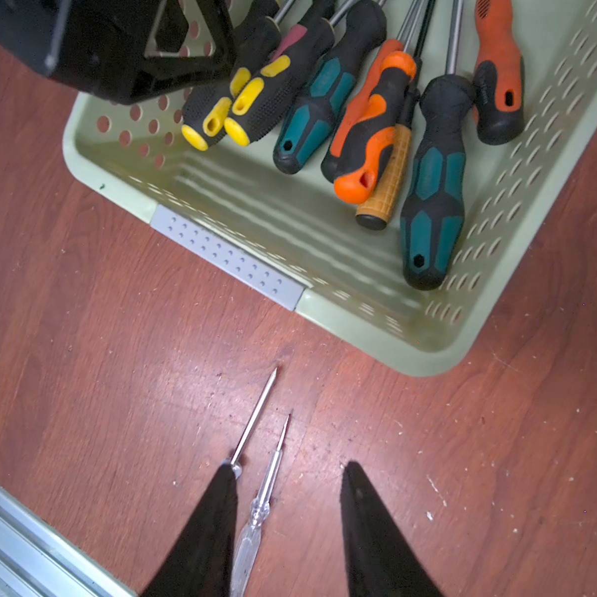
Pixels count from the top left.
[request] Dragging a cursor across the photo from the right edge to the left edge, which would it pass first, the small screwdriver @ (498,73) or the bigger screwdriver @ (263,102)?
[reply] the small screwdriver
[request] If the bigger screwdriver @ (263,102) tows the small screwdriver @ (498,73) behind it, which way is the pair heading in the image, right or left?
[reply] left
